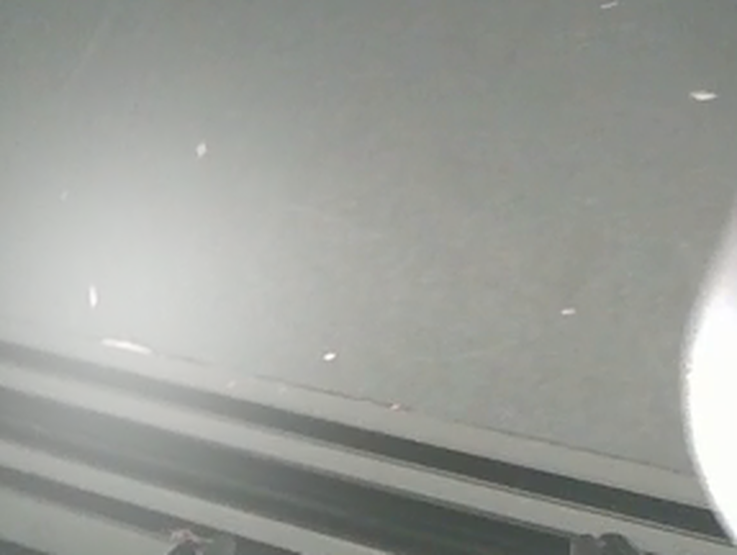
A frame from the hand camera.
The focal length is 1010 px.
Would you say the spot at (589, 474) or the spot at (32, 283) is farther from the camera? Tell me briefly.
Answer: The farther one is the spot at (32, 283).
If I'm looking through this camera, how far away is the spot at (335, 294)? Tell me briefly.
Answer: About 10.6 in.
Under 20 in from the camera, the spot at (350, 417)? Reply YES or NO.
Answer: YES
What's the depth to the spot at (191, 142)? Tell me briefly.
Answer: 10.8 in from the camera.
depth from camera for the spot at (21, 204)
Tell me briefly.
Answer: 11.9 in, roughly.
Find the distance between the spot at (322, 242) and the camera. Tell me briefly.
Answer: About 10.5 in.
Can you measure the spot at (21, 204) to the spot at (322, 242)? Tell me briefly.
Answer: Around 3.9 in, point to point.
